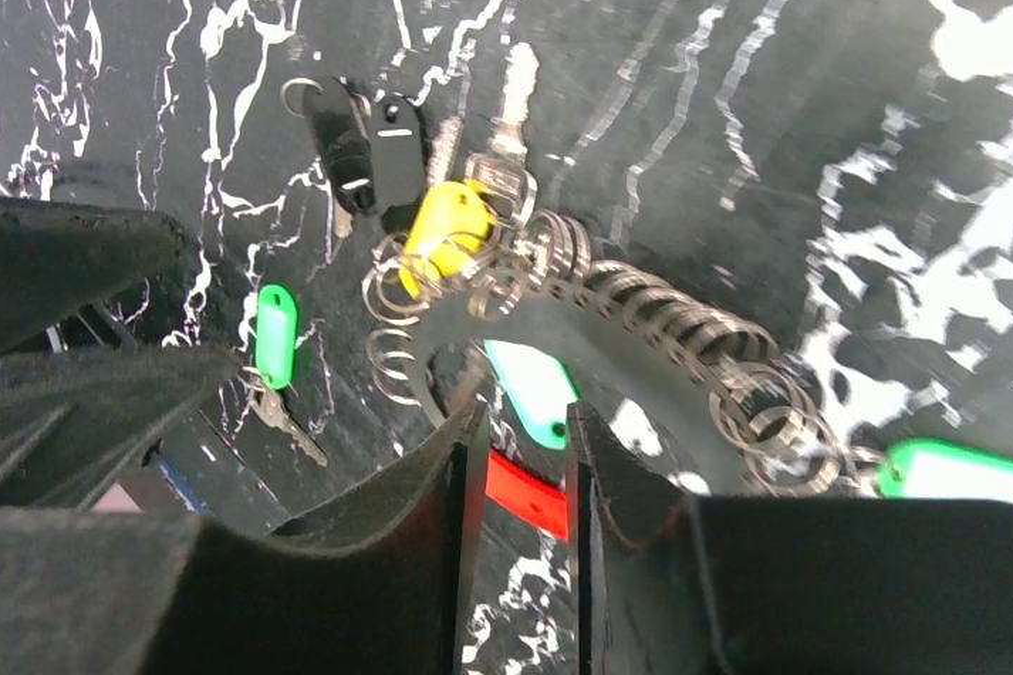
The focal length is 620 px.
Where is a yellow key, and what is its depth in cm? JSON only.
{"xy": [451, 228], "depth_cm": 19.8}
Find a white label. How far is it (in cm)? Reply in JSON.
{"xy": [941, 476], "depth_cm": 15.0}
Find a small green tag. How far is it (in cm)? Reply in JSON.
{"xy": [276, 304], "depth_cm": 26.4}
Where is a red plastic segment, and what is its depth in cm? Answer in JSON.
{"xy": [522, 493], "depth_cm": 22.0}
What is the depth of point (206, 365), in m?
0.151
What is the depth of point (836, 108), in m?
0.141
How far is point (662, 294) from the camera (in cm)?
17.4
